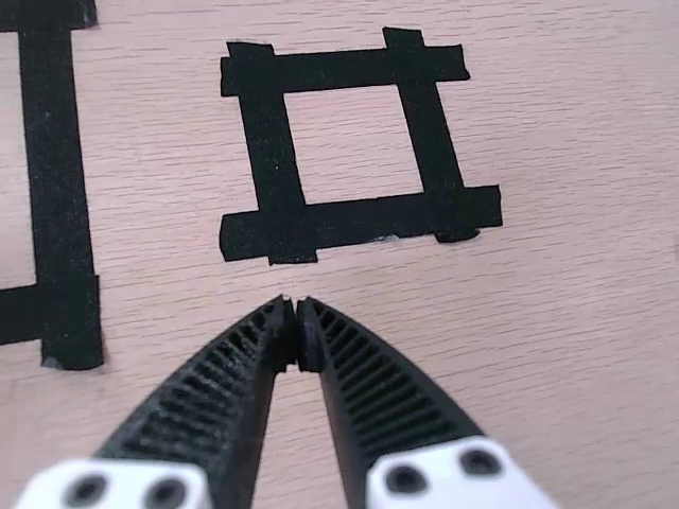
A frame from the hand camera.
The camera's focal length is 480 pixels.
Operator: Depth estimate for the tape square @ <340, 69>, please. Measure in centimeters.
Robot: 20.9 centimeters
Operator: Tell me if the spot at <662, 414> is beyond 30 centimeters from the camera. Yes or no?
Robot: No
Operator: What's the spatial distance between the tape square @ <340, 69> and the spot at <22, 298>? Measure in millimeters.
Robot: 150 millimeters
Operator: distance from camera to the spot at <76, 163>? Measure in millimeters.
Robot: 178 millimeters
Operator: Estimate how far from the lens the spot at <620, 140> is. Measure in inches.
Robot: 8.9 inches
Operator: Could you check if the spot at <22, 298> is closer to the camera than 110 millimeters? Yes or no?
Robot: No
